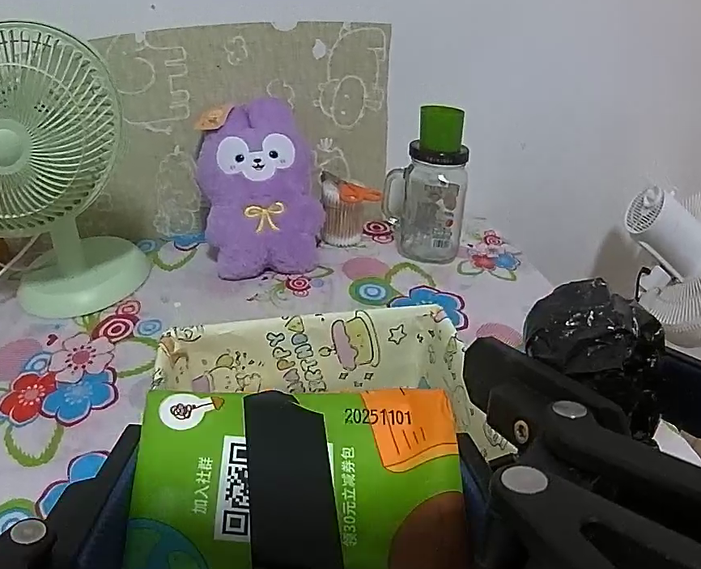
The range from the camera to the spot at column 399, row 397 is 11.5 centimeters.
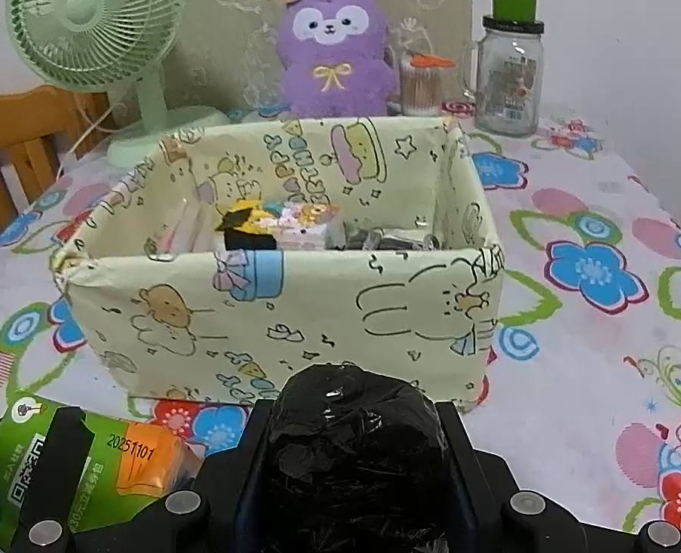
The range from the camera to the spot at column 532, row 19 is 42.7 centimeters.
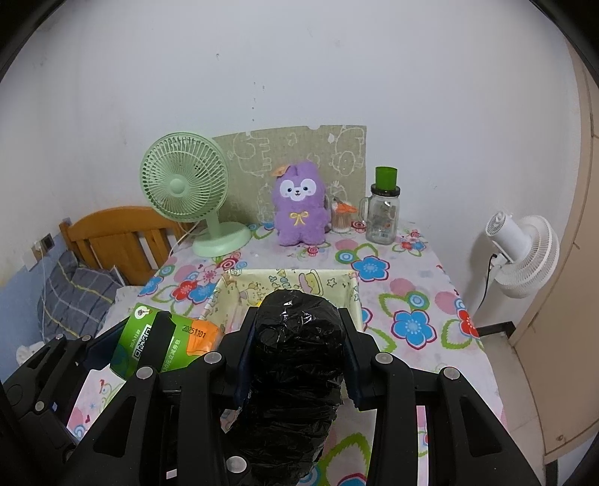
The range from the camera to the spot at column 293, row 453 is 6.8 centimeters.
